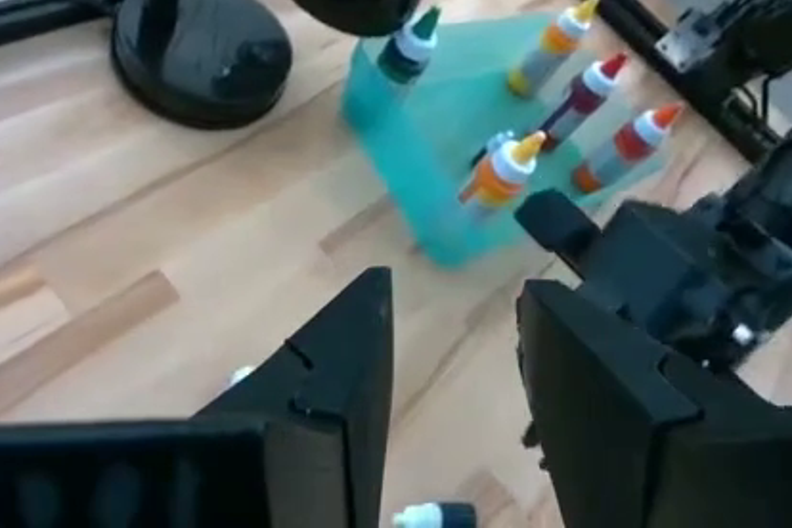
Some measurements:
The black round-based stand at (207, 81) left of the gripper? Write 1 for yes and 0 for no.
1
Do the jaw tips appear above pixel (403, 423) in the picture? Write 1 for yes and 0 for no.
1
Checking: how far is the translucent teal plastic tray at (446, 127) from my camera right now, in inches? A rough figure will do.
19 inches
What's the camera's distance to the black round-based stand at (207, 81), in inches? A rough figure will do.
16 inches
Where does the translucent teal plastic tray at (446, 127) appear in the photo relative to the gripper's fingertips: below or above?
above
